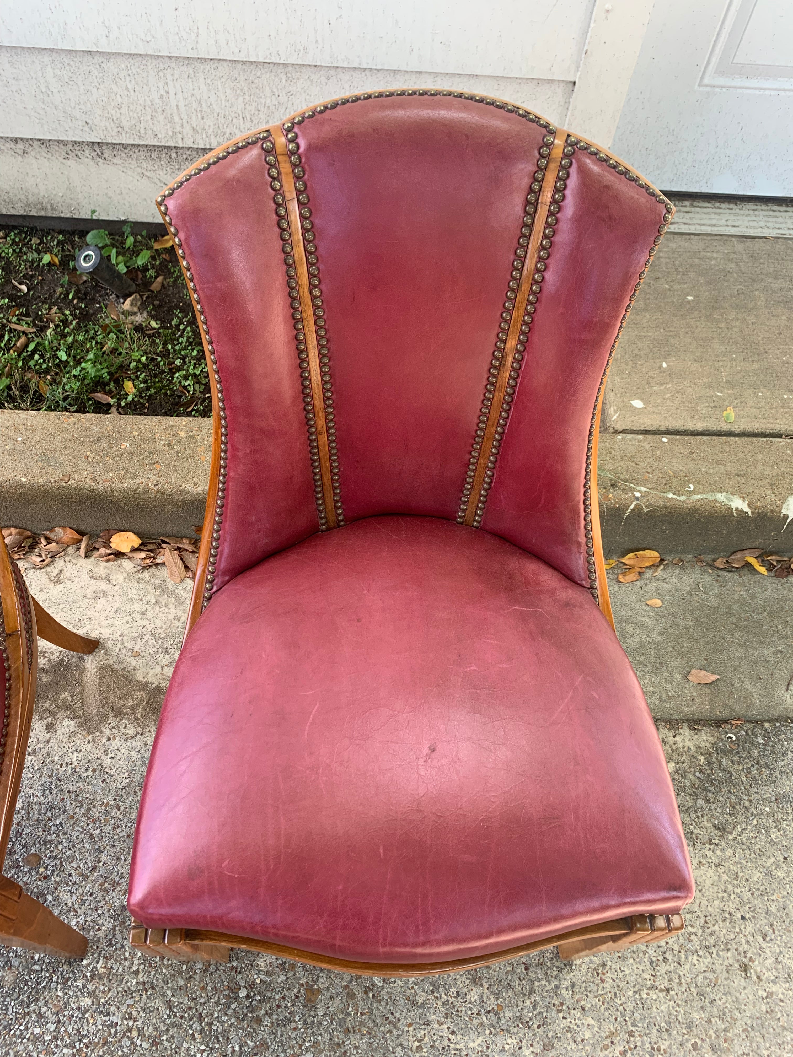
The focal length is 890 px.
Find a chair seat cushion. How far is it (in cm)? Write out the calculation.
Pixel: (404, 757)
Endpoints: (154, 757), (662, 757)
Apparent size = 662 - 154 = 508 px
Physical size: about 45.5 cm
Depth = focal length * physical size / apparent size = 890 * 45.5 / 508 = 79.7 cm
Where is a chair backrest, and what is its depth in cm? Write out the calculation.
Pixel: (407, 318)
Endpoints: (196, 614), (572, 136)
Apparent size = sqrt((572 - 196)^2 + (614 - 136)^2) = 608 px
Physical size: about 56.1 cm
Depth = focal length * physical size / apparent size = 890 * 56.1 / 608 = 82.1 cm
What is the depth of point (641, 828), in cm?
78.5
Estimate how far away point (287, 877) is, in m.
0.750
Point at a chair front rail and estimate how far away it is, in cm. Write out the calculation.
Pixel: (565, 940)
Endpoints: (133, 948), (683, 927)
Apparent size = sqrt((683 - 133)^2 + (948 - 927)^2) = 550 px
Physical size: about 49.8 cm
Depth = focal length * physical size / apparent size = 890 * 49.8 / 550 = 80.6 cm
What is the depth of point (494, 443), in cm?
91.4
